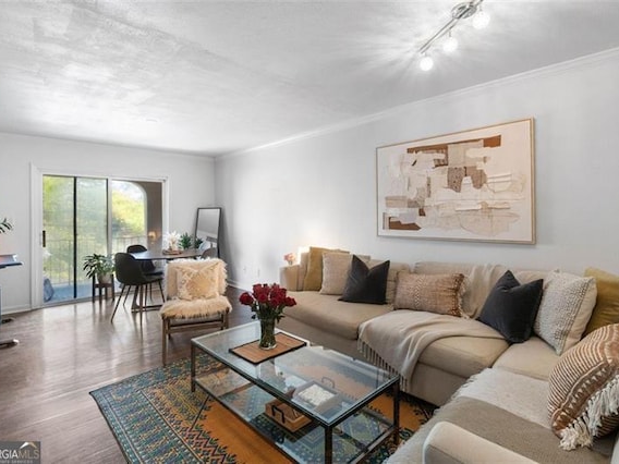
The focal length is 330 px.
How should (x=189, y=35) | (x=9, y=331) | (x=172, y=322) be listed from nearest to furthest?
(x=189, y=35), (x=172, y=322), (x=9, y=331)

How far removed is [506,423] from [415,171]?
2443 millimetres

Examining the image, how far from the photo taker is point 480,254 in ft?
9.59

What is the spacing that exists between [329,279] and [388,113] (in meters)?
1.88

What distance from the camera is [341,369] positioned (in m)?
2.05

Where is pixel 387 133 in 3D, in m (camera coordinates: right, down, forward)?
(0.85, -1.07, 3.60)

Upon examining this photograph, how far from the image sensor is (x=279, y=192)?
5.03m

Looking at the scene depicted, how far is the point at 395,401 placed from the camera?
5.95 ft

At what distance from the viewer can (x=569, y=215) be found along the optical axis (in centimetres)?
245

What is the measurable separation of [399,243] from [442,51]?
1.85m

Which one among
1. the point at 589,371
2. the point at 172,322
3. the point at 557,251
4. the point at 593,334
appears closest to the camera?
the point at 589,371

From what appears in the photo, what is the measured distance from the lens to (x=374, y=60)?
2.42 m

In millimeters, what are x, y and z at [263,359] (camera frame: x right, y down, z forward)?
(-288, 805, 2108)

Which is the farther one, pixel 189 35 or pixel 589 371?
pixel 189 35

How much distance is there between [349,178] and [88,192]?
4116mm

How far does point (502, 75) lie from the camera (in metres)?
2.65

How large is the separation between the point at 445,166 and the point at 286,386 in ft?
7.76

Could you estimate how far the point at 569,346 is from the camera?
6.12 feet

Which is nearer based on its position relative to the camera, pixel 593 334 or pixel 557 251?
pixel 593 334

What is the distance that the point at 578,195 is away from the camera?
2.41m

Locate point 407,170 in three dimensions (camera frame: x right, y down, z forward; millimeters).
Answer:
(999, -629, 3368)

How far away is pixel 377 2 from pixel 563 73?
171 cm

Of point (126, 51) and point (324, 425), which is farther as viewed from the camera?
point (126, 51)
